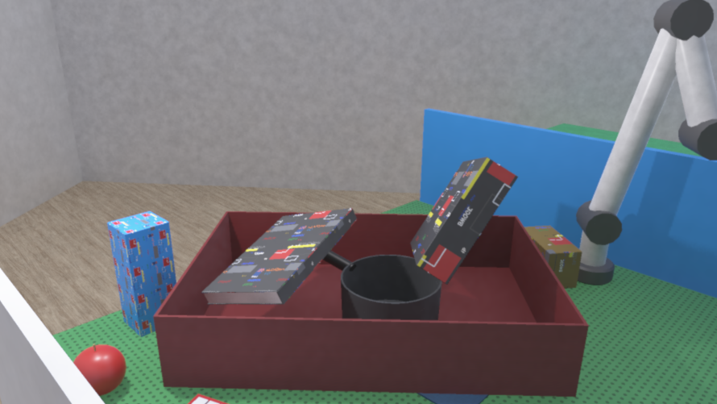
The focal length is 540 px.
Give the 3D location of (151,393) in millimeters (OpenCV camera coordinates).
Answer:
(-302, 278, 789)

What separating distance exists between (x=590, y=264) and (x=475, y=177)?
437 mm

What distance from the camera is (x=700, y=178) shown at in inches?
41.31

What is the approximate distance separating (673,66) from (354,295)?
684mm

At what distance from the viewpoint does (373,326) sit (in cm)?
75.1

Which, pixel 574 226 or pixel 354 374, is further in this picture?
pixel 574 226

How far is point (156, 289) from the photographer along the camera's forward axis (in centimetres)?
91.6

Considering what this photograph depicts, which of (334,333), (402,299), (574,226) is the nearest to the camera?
(334,333)

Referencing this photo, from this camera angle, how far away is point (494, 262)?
45.24 inches

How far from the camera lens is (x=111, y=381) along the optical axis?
76.3 centimetres

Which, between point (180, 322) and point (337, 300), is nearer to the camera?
point (180, 322)

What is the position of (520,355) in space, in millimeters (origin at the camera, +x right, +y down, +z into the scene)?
(227, 214, 761)

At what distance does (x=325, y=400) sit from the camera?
77.7cm

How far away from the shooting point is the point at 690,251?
1093 mm

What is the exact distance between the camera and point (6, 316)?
2.029ft

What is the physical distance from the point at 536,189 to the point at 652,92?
1.272 ft

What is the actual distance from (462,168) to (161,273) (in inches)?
22.48

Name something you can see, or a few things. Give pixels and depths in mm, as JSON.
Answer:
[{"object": "book", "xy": [280, 259], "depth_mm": 862}, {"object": "box", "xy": [142, 267], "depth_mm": 886}]
